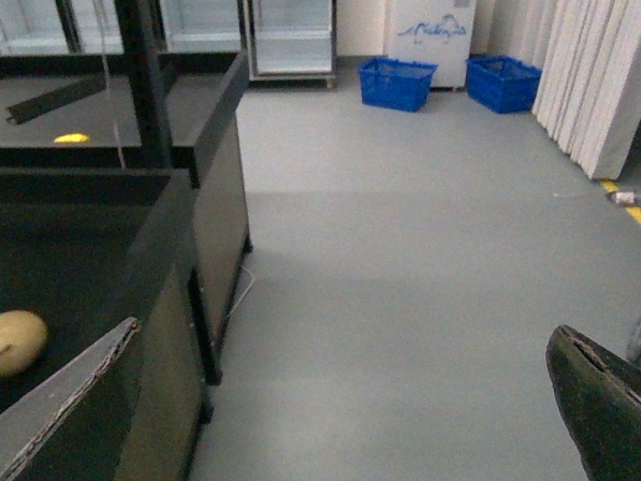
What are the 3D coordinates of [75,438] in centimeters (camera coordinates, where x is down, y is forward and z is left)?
(3.0, 7.4, 3.7)

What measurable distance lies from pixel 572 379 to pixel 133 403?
0.271 ft

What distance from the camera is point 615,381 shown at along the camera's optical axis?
82mm

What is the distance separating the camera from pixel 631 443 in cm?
7.9

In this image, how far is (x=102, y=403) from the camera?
0.265 ft

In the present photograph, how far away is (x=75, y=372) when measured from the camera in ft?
0.260

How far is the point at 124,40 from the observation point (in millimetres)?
817

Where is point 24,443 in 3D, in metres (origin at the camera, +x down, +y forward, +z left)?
(0.027, 0.065, 0.040)

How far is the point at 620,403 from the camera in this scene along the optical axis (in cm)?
8.1

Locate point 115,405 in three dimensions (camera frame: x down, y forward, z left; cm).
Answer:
(2.9, 8.6, 3.6)

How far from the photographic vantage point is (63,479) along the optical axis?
0.238 feet

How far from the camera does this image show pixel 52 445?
0.069 meters

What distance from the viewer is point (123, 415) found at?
89 mm

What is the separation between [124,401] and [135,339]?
0.011 m
